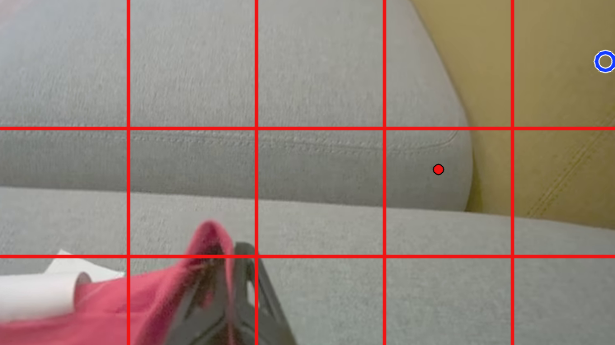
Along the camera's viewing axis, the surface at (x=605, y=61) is 35 cm out.
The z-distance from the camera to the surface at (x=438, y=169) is 41 cm.
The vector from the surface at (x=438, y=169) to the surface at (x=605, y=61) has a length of 14 cm.
